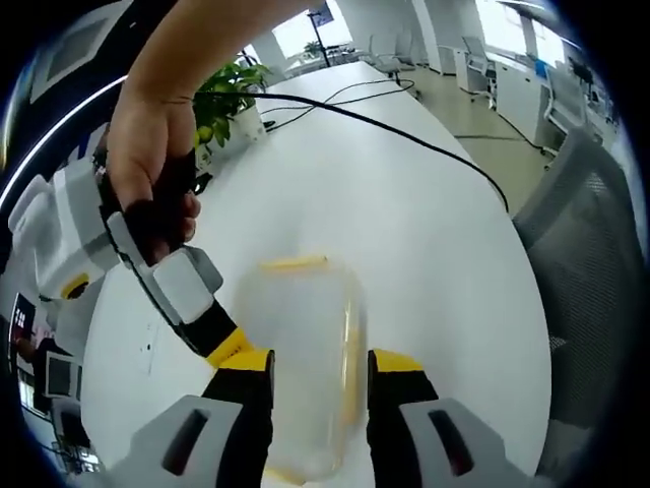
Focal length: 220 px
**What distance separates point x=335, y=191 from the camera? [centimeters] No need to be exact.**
32 cm

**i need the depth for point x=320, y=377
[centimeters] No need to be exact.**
19 cm

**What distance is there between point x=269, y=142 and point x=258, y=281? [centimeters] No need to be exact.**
42 cm

